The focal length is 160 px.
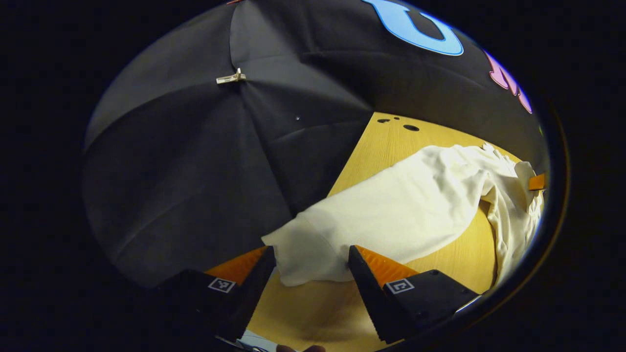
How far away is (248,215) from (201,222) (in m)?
0.170

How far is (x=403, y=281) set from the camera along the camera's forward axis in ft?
0.207

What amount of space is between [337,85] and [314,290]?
62.9 centimetres

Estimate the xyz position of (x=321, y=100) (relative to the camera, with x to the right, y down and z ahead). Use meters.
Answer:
(0.034, -0.322, 0.494)

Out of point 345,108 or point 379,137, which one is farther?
point 345,108

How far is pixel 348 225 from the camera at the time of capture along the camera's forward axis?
17.6cm

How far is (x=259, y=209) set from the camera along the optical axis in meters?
0.529

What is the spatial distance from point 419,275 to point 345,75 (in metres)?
0.606

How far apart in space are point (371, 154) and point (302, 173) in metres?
0.319

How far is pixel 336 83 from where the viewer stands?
0.460 meters

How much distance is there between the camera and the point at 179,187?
30.4 cm

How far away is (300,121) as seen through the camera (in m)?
0.521

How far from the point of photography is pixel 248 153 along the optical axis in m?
0.462

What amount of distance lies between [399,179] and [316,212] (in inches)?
6.09

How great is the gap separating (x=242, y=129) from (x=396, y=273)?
1.676 ft

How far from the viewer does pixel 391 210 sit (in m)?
0.188

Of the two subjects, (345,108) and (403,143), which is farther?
(345,108)

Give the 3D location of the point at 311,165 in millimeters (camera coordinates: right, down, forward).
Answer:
(-1, -64, 592)

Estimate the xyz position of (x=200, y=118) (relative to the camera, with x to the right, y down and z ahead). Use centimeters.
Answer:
(-30.3, -18.8, 31.3)

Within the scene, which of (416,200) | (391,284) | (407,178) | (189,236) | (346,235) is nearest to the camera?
(391,284)

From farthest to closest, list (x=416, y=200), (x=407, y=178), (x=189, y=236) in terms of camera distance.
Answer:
1. (x=189, y=236)
2. (x=407, y=178)
3. (x=416, y=200)

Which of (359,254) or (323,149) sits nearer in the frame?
(359,254)

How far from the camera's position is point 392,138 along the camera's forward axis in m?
0.379
